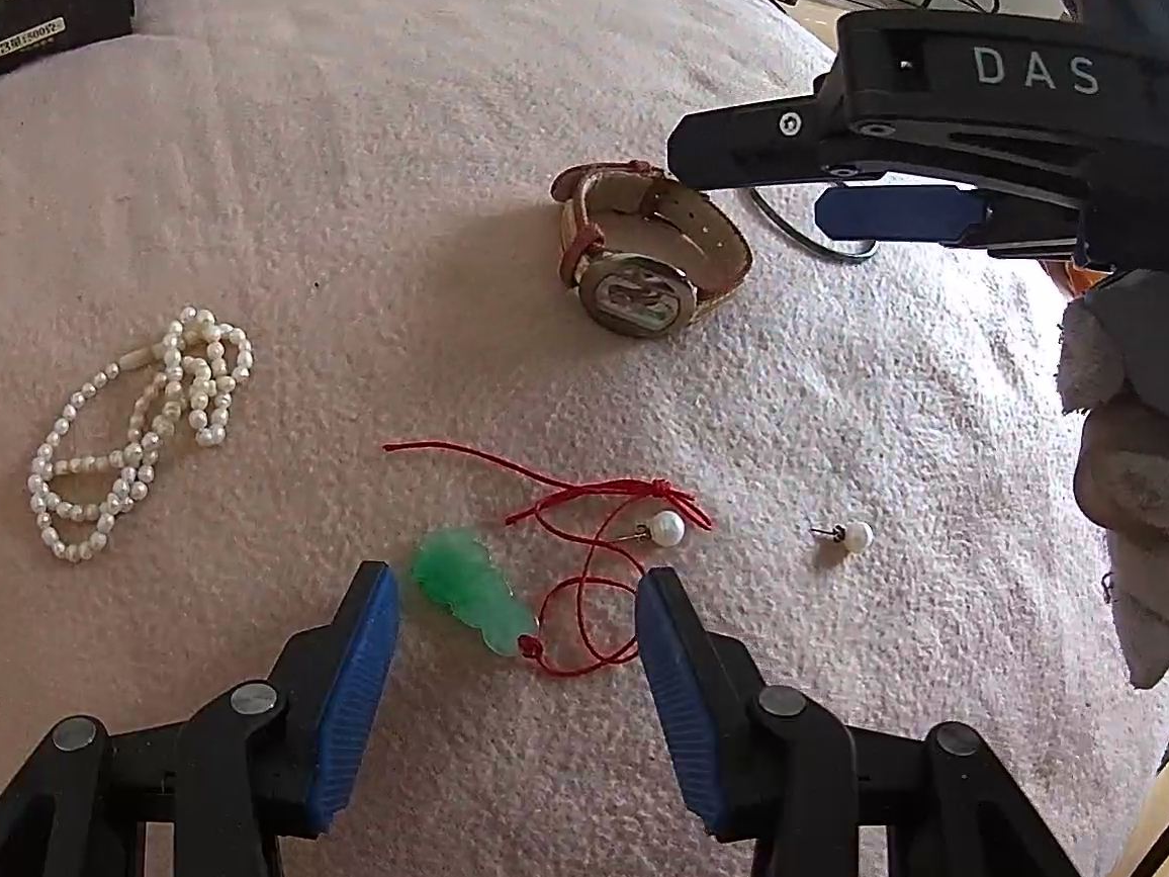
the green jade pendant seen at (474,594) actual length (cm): 3
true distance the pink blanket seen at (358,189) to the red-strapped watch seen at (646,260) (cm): 9
